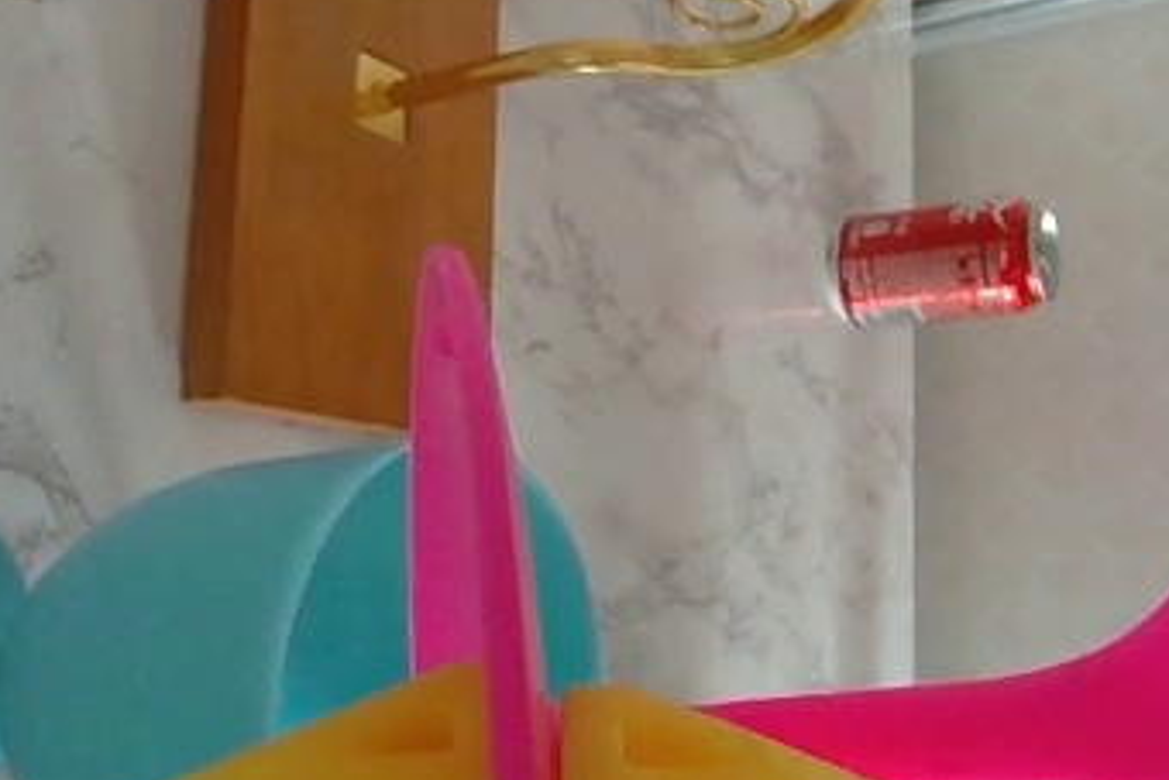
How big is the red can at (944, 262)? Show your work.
True size ~ 12.1 cm
Opposite edges: (832, 272), (1058, 252)
Size in pixels = sqrt((1058 - 832)**2 + (272 - 252)**2) = 227 px
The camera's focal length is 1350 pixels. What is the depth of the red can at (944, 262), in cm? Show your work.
Distance from the camera = focal length * true size / size in pixels = 1350 * 12.1 / 227 = 72.0 cm
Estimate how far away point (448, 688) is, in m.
0.085
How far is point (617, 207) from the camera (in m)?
0.589
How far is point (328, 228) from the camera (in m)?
0.407
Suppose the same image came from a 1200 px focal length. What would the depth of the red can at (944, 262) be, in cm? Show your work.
Distance from the camera = focal length * true size / size in pixels = 1200 * 12.1 / 227 = 64.0 cm
